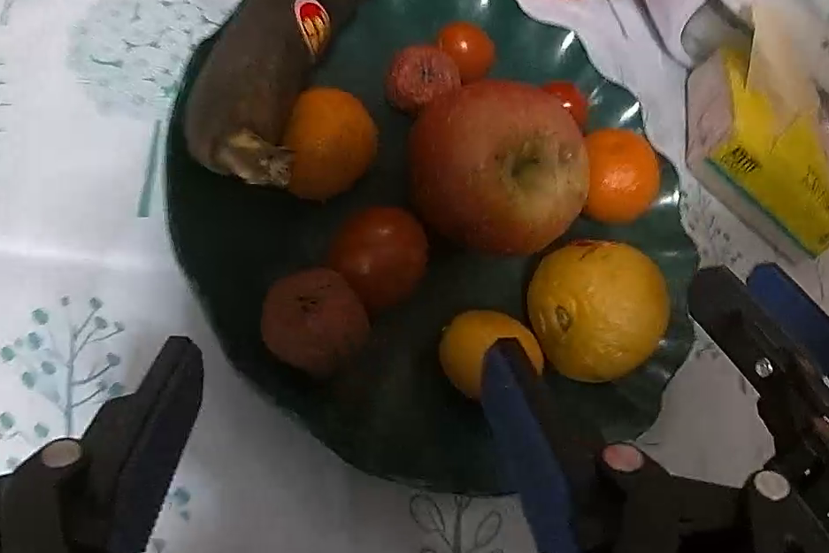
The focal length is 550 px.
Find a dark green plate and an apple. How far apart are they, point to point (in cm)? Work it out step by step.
Dark green plate: pixel (390, 415), depth: about 16.6 cm
Apple: pixel (498, 167), depth: about 16.5 cm
Gap in the image plane: about 8.6 cm
Depth gap = 16.6 - 16.5 = 0.1 cm
Straight-line distance = sqrt(gap in the image plane^2 + depth gap^2) = sqrt(8.6^2 + 0.1^2) = 8.6 cm
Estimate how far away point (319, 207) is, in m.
0.201
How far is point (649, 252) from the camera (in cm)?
22.9
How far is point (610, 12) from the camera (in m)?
0.346
